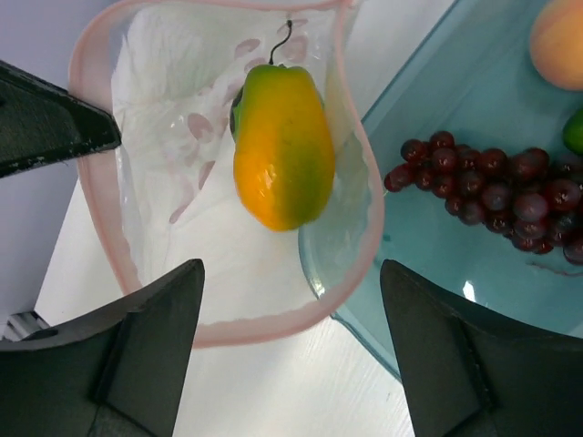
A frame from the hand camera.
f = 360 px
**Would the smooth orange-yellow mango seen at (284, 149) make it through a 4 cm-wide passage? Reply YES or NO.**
NO

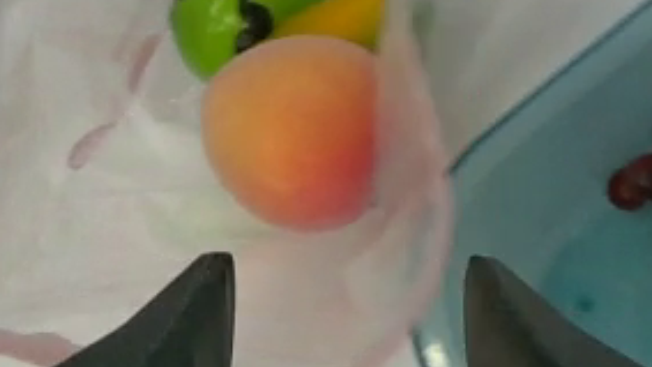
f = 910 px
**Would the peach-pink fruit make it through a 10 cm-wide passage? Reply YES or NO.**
YES

